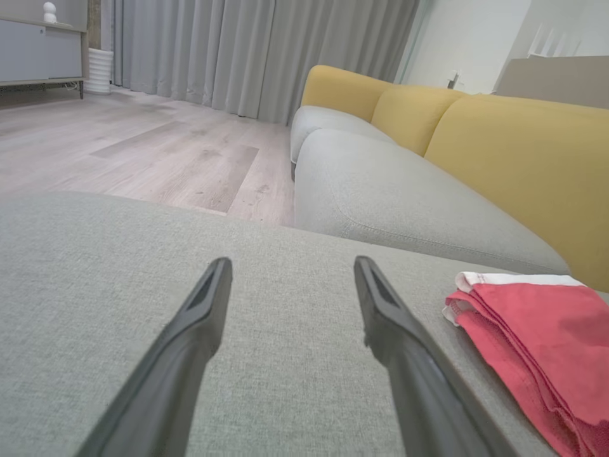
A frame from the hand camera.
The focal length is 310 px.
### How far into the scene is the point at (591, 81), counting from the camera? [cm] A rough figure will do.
112

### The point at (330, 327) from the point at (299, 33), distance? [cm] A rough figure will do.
355

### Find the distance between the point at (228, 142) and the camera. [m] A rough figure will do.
2.23

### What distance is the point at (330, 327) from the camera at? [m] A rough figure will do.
0.24

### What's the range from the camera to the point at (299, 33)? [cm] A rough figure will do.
315

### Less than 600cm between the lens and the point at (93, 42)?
yes

